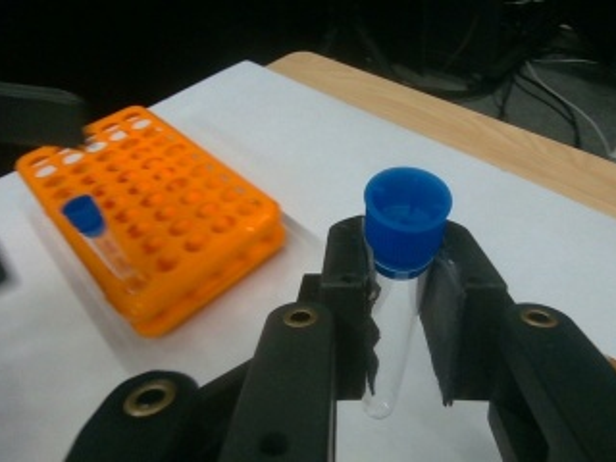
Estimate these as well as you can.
Putting the blue-capped test tube near x=79, y=210 and the blue cap near x=409, y=201 in a lunchbox without changing their sideways order in the image, on which side does the blue-capped test tube near x=79, y=210 end up: left or right?
left
If a robot mixed up left and right and fetched what it thought was the right one of the blue-capped test tube near x=79, y=210 and the blue cap near x=409, y=201 in this image, which would it bring, the blue-capped test tube near x=79, y=210 or the blue cap near x=409, y=201?
the blue-capped test tube
Would the lens need a shorter focus distance for the blue cap near x=409, y=201 than for the blue-capped test tube near x=79, y=210?
yes
With a depth crop keeping only points farther than some threshold, which of the blue-capped test tube near x=79, y=210 or the blue cap near x=409, y=201 could be kept while the other is removed?
the blue-capped test tube
